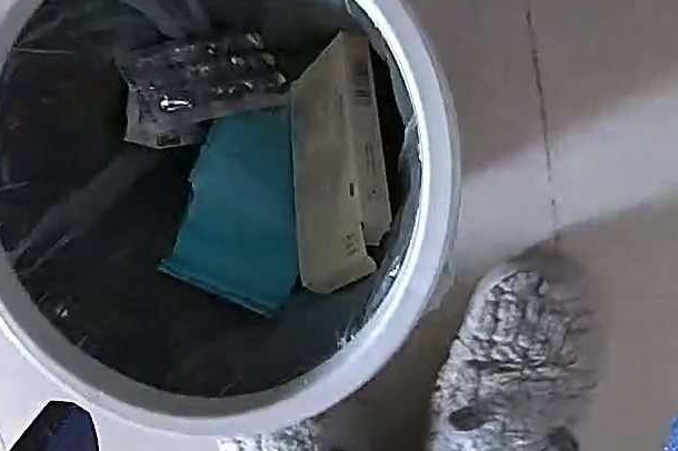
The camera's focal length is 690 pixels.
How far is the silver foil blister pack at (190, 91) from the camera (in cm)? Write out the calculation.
Actual size ≈ 10.6 cm
Edges: (126, 98), (288, 82)
Size in the image = √((288 − 126)² + (98 − 82)²) = 163 px
Depth = focal length × actual size / size in the image = 690 × 10.6 / 163 = 44.9 cm
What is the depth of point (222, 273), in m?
0.413
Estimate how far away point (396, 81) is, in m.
0.306
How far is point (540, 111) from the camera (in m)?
0.522
